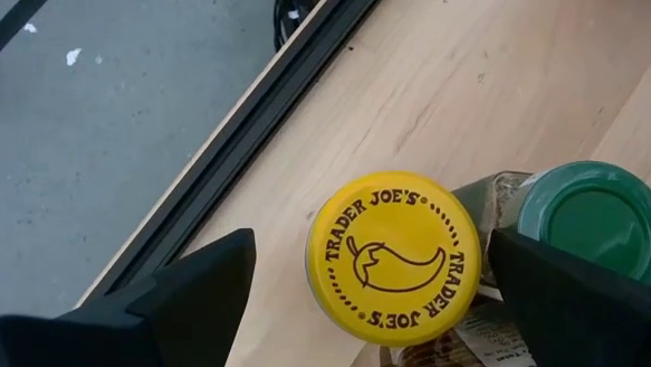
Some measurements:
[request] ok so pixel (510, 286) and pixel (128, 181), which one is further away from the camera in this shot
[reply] Pixel (128, 181)
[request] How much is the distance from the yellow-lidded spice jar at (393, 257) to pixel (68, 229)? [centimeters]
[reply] 120.5 centimetres
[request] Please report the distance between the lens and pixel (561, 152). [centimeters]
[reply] 20.1 centimetres
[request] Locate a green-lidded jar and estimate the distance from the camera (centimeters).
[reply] (594, 216), 9.3 centimetres
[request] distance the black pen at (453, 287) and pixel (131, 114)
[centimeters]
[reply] Black pen not visible
